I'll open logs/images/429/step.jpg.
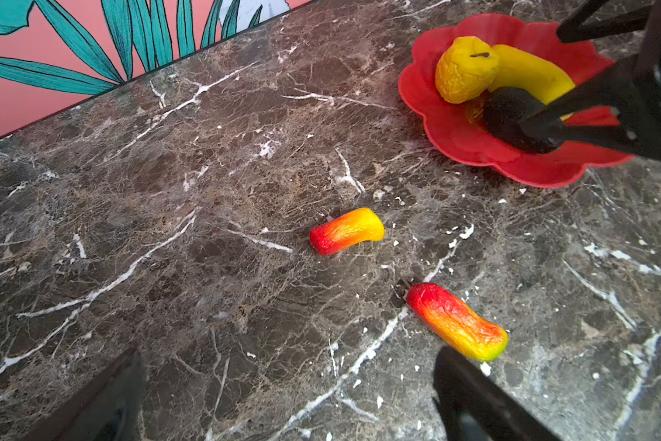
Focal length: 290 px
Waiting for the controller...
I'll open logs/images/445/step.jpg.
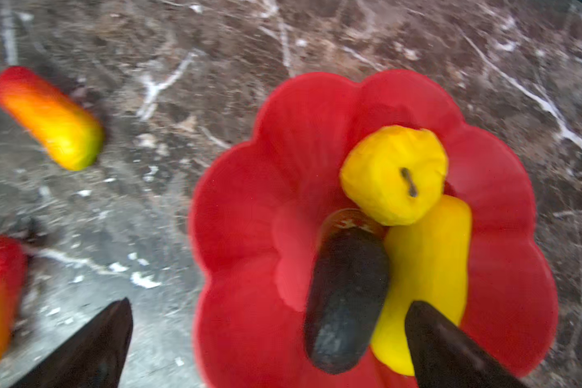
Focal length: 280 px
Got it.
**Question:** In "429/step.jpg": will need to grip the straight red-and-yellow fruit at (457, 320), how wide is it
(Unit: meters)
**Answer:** 0.036

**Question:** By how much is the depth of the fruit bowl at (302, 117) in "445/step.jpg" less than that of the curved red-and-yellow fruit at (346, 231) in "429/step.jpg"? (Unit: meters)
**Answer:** 0.104

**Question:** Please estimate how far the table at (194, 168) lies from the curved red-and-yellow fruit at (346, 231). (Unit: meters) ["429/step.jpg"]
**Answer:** 0.226

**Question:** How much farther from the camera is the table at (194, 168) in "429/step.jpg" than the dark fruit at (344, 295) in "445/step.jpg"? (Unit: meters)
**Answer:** 0.232

